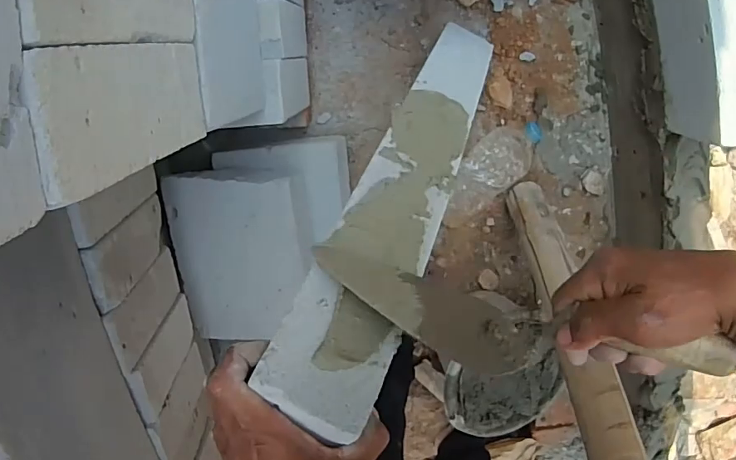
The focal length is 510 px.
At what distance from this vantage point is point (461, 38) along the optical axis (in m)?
0.665

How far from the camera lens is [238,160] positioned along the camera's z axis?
0.756 metres

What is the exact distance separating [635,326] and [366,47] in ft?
2.114

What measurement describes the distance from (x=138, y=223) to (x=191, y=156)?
0.316 meters

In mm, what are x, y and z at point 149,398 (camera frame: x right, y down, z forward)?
(-247, 193, 524)

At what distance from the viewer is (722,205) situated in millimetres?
827

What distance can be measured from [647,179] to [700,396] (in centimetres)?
73.8

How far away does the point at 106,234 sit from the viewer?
0.471 meters

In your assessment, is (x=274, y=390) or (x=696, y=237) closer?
(x=274, y=390)

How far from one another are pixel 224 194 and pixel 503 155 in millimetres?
449

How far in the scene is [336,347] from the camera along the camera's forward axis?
30.9cm

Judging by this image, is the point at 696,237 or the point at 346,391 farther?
the point at 696,237

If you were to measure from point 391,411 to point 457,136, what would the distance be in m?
0.447

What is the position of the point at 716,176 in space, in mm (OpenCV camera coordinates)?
(674, -109, 815)

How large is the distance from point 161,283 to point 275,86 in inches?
11.08

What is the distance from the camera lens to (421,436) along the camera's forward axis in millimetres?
1034

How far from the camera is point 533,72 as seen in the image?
0.782m

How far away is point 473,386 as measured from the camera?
823mm

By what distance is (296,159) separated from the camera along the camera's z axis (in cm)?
73.9

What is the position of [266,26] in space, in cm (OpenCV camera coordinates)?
(-11.0, -22.8, 53.3)
